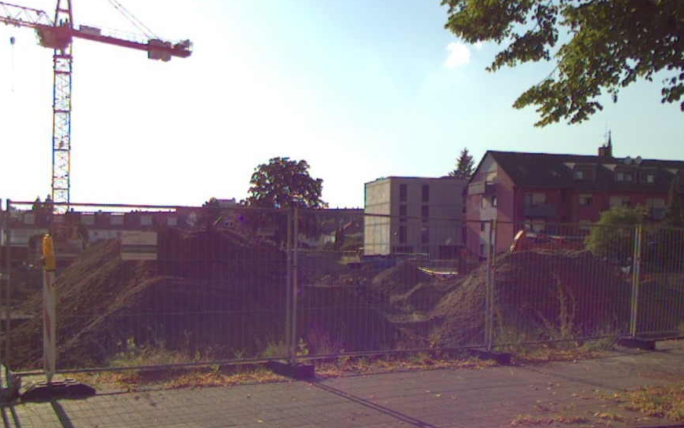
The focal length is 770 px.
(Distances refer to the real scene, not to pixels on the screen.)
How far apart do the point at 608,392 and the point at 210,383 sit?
4424mm

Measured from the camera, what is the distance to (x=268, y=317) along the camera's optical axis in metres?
14.9

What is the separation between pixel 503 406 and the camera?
7661mm

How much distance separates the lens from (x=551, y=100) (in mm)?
15301

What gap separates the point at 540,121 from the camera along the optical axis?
608 inches

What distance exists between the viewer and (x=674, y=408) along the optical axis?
7882 millimetres

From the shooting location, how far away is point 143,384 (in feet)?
27.0

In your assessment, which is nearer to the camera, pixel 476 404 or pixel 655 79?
pixel 476 404

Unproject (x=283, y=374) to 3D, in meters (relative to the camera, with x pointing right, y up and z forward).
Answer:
(-0.71, -1.84, 9.12)

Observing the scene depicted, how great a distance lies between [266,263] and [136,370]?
827cm

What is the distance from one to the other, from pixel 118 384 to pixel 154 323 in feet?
18.8

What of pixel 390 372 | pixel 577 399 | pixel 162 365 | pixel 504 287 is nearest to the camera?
pixel 577 399

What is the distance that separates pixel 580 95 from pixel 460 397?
28.0 ft

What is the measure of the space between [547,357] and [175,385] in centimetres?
582

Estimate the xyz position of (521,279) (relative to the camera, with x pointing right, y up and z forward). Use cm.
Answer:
(591, -214, 2637)

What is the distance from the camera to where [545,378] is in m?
9.52

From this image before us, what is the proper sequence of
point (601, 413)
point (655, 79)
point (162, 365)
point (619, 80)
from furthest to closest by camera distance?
point (619, 80) → point (655, 79) → point (162, 365) → point (601, 413)

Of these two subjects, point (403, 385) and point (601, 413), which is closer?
point (601, 413)

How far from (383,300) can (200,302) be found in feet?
51.7

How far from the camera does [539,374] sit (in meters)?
9.93

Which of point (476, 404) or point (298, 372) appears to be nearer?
point (476, 404)

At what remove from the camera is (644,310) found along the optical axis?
27.0 m

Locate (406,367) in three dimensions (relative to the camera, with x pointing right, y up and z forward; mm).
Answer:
(815, -1912, 10057)
